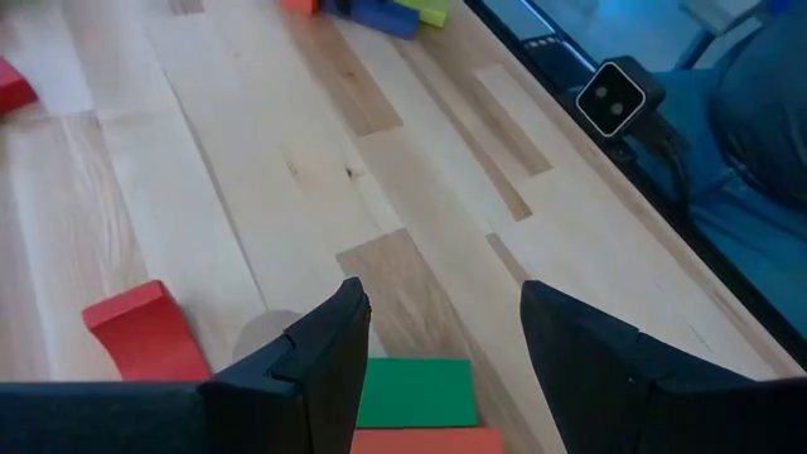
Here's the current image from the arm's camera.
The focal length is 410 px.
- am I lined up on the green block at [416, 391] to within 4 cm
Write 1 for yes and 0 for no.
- 0
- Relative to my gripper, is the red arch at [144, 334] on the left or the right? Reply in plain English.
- Relative to the gripper, the red arch at [144, 334] is on the left.
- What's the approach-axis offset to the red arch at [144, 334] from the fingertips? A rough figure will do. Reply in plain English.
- The remaining forward travel before the fingers are even with the red arch at [144, 334] is 5 cm.
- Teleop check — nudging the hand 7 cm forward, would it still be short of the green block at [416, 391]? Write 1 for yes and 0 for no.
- 0
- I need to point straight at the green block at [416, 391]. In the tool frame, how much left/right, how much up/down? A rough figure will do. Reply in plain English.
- Aligning the claw with the green block at [416, 391] in the gripper's own frame takes 1 cm left and 8 cm down.
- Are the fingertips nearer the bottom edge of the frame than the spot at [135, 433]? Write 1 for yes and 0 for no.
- 0.
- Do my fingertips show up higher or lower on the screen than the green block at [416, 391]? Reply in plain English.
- The fingertips are higher in the picture.
